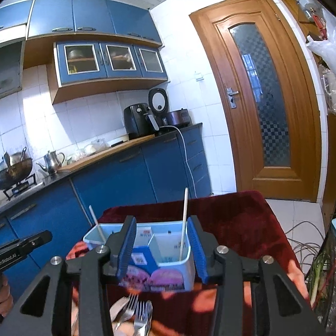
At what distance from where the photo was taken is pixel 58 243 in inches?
22.06

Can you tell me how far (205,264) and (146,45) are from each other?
5.745 ft

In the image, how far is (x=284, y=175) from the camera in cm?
111.4

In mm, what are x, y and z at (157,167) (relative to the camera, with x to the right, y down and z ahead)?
(-69, -3, 1073)

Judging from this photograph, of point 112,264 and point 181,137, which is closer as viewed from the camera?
point 112,264

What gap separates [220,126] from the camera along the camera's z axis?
4.546 feet

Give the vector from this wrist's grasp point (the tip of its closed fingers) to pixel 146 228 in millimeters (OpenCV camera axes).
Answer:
(-33, 61, 137)

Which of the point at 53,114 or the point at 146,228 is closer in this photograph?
the point at 146,228

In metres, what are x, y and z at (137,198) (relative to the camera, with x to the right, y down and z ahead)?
(-0.184, 0.181, 0.940)

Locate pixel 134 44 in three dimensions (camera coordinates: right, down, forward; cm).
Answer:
(-29.8, -117.7, 113.0)

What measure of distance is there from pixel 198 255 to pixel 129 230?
0.153ft

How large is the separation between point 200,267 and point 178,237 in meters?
0.187

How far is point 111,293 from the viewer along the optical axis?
0.225 meters

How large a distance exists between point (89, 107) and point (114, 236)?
138.1 centimetres

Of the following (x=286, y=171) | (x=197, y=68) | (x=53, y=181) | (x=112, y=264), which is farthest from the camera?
(x=197, y=68)

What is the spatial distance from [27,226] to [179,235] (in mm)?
679

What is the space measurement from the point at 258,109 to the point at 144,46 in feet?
3.963

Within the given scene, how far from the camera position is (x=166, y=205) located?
52.7cm

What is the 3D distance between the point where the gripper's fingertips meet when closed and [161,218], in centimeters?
35.4

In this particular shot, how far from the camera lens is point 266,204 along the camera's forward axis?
1.207 ft

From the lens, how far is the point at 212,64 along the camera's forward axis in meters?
1.147

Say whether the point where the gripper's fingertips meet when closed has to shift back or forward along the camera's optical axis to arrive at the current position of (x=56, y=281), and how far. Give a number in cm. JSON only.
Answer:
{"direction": "back", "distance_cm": 8.4}

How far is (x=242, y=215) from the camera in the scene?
1.195ft

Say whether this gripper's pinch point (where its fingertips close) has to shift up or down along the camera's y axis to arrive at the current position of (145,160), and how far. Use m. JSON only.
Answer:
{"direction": "up", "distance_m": 0.093}

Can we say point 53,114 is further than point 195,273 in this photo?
Yes

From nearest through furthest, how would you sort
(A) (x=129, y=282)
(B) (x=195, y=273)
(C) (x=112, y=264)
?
(C) (x=112, y=264) → (A) (x=129, y=282) → (B) (x=195, y=273)

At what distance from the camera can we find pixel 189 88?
1.410 meters
